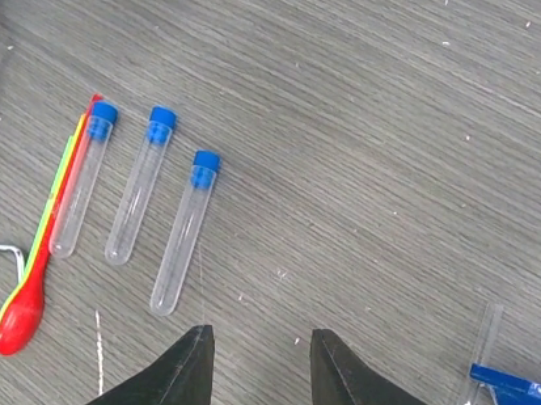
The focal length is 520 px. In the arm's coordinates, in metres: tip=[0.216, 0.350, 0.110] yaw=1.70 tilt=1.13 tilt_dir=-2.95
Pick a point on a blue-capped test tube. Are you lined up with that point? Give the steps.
Blue-capped test tube: at (206, 161)
Where the gripper would land if lowered vertically: (289, 367)
Offset right in the picture: about -0.039 m
Offset up in the picture: about 0.100 m
Picture right, in the arm's axes = (cos(yaw), sin(yaw)) = (cos(1.70), sin(1.70)) = (-0.129, 0.992)
Picture up, in the arm's axes = (-sin(yaw), cos(yaw)) = (-0.992, -0.129)
Move = offset right * picture right + offset up * picture up = -0.039 * (-0.129, 0.992) + 0.100 * (-0.992, -0.129) = (-0.094, -0.052) m
Goal = tip + move = (0.216, 0.350) + (-0.094, -0.052) = (0.122, 0.298) m
Distance to move = sqrt((-0.094)^2 + (-0.052)^2) = 0.107 m
Lined up (within 0.02 m)? 0.107 >= 0.02, so no
